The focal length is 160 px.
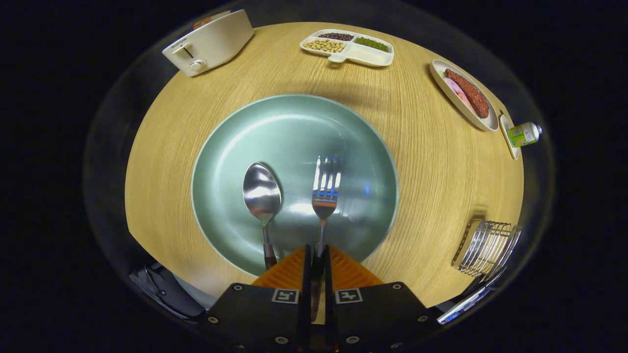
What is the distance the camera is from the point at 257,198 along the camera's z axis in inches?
6.28

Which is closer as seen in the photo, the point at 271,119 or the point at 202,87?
the point at 271,119

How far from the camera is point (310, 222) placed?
16.5cm

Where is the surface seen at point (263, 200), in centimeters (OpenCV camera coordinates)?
(-5.7, 2.1, 16.0)

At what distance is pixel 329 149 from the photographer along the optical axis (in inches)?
6.54

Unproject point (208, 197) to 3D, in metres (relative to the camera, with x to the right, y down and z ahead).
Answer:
(-0.128, 0.019, 0.155)

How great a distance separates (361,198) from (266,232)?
0.107 metres

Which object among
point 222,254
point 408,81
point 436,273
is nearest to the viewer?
point 222,254

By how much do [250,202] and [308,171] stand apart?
73 millimetres

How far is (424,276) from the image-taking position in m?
0.164

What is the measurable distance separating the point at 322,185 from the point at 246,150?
0.317 ft

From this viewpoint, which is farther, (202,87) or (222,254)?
(202,87)

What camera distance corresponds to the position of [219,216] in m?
0.159

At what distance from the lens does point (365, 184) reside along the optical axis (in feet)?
0.530

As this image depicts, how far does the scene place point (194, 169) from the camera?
140mm

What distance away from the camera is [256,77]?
18.5 centimetres

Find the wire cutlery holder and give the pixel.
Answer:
(485,247)

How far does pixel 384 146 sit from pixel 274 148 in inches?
4.54

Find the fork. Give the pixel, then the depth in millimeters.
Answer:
(325,193), 163 millimeters
